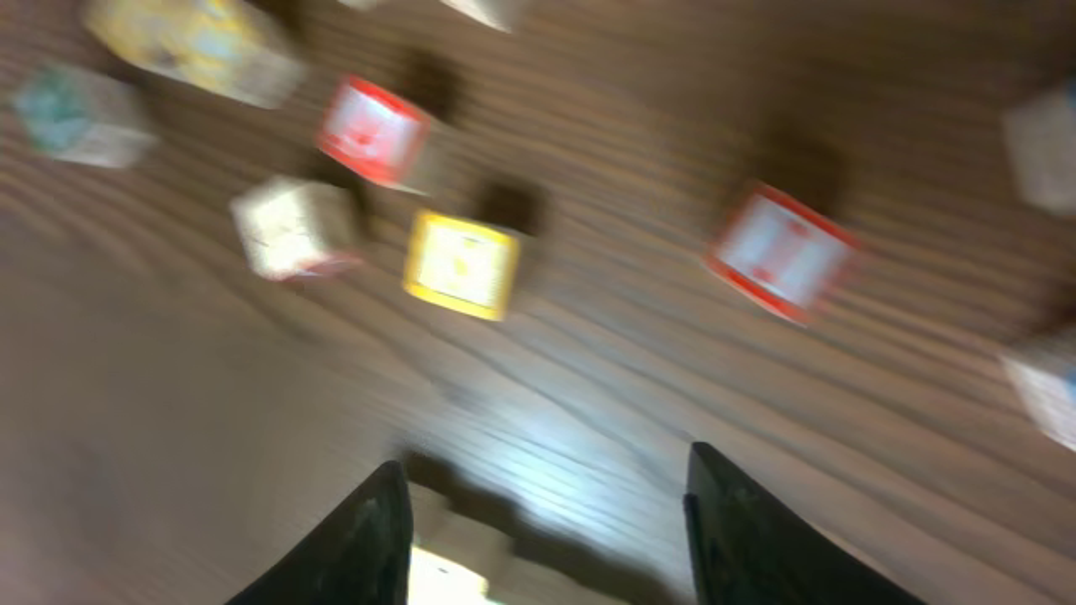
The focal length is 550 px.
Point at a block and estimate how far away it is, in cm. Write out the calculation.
Pixel: (79, 111)
Edge pixels: (71, 159), (99, 76)
Size in pixels = √((99 − 71)² + (159 − 76)²) = 88 px
Real size ≈ 4.0 cm
Distance = focal length × real size / size in pixels = 550 × 4.0 / 88 = 25.0 cm
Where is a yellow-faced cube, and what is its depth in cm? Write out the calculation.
Pixel: (464, 252)
Edge pixels: (449, 307), (471, 223)
Size in pixels = √((471 − 449)² + (307 − 223)²) = 87 px
Real size ≈ 3.0 cm
Distance = focal length × real size / size in pixels = 550 × 3.0 / 87 = 19.0 cm
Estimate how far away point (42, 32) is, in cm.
27.4
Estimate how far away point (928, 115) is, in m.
0.170
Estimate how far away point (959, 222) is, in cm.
17.0
